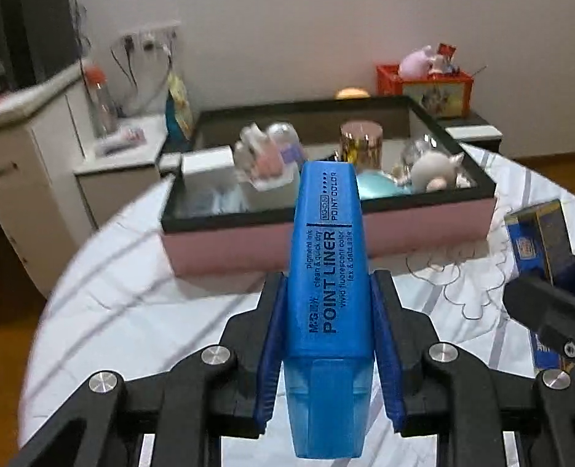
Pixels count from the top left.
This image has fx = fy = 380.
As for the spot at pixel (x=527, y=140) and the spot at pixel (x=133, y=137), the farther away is the spot at pixel (x=527, y=140).
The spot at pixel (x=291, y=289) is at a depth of 11 cm.
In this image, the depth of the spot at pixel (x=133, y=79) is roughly 126 cm.
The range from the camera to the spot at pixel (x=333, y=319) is 10 cm.
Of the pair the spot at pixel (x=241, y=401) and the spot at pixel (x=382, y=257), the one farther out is the spot at pixel (x=382, y=257).
